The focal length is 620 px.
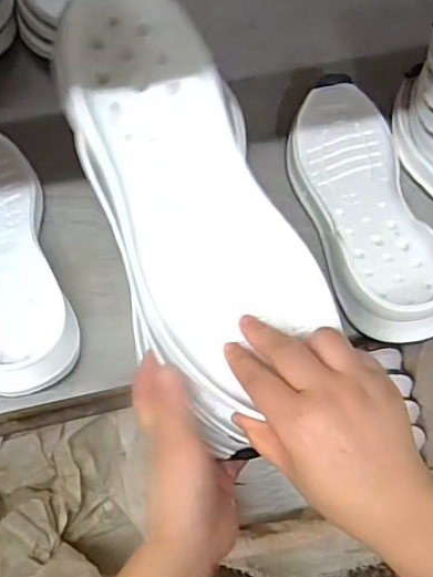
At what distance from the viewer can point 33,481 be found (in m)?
1.18

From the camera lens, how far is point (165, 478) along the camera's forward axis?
0.38 m

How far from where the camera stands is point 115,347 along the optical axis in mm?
537

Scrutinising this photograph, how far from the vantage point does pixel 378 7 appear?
0.77 m

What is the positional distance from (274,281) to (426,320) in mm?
172

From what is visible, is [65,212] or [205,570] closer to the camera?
[205,570]

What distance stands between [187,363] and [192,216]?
3.66 inches

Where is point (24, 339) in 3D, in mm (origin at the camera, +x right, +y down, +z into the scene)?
(-154, 41, 498)

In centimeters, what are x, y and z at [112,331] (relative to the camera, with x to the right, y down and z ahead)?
(-9.1, 3.8, 54.4)

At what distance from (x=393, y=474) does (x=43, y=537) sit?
3.068 ft

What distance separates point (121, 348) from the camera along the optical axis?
53.7 centimetres

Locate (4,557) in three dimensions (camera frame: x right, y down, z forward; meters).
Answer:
(-0.363, 0.461, 1.038)

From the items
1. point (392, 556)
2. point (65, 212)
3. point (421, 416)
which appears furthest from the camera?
point (421, 416)

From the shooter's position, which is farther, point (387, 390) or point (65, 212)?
point (65, 212)

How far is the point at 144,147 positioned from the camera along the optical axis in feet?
1.29

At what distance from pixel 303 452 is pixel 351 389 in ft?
0.14

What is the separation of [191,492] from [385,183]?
364mm

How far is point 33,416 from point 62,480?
668 millimetres

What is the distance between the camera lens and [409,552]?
30.8 centimetres

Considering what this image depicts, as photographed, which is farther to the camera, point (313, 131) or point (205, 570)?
point (313, 131)

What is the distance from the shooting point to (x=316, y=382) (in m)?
0.33

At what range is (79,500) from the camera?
44.17 inches

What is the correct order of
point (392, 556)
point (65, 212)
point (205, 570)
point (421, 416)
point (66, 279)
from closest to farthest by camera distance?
point (392, 556) < point (205, 570) < point (66, 279) < point (65, 212) < point (421, 416)
